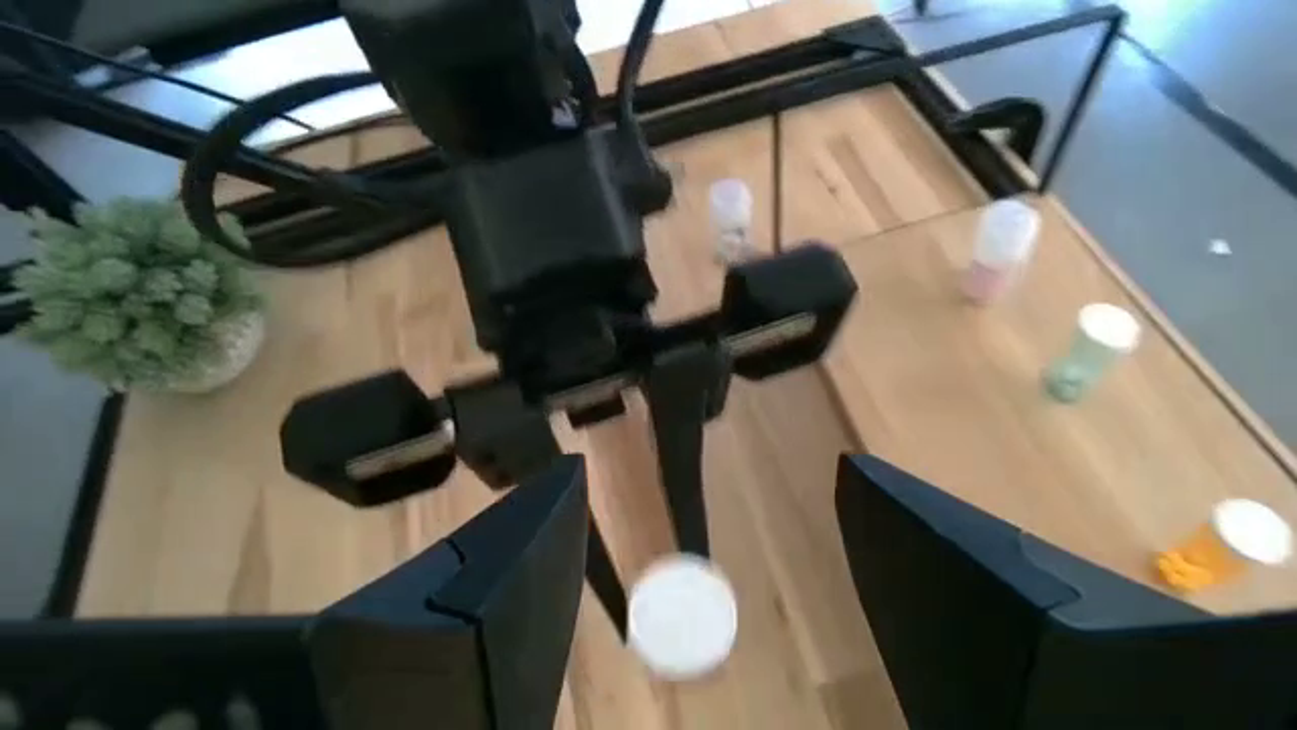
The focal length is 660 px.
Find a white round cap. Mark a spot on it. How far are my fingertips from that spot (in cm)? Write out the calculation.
Where the fingertips would meet: at (725, 478), depth ≈ 10.9 cm
White round cap: at (681, 629), depth ≈ 14.7 cm
Ahead = object depth - fingertip depth = 14.7 - 10.9 = 3.8 cm
Right of the fingertips ≈ -0.6 cm
Down from the fingertips ≈ 4.0 cm
Straight-line distance = √(ahead² + right² + down²) = √(3.8² + (-0.6)² + 4.0²) = 5.5 cm
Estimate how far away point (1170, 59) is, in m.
1.98
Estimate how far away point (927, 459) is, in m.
0.38
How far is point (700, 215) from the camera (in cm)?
56.7
